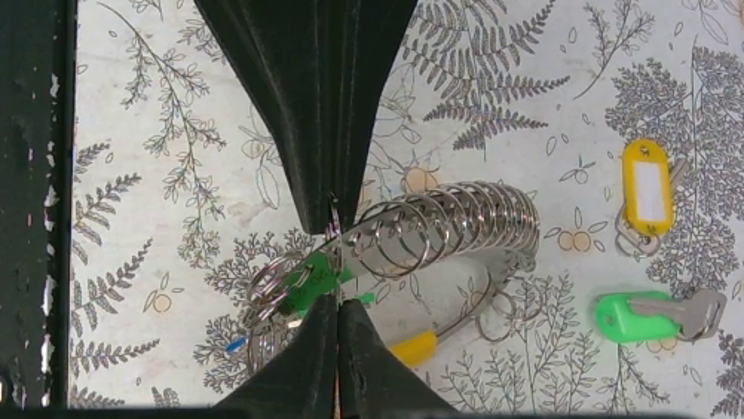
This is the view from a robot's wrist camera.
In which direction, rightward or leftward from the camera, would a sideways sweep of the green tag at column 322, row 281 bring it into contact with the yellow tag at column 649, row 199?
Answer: rightward
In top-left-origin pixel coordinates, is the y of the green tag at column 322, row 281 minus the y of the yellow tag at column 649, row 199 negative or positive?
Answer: positive
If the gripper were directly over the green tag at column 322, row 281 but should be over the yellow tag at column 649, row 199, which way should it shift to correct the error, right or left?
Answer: right
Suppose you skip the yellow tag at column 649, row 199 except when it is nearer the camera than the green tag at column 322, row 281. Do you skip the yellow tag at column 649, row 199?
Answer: yes
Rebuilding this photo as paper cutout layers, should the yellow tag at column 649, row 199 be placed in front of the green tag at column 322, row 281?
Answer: no
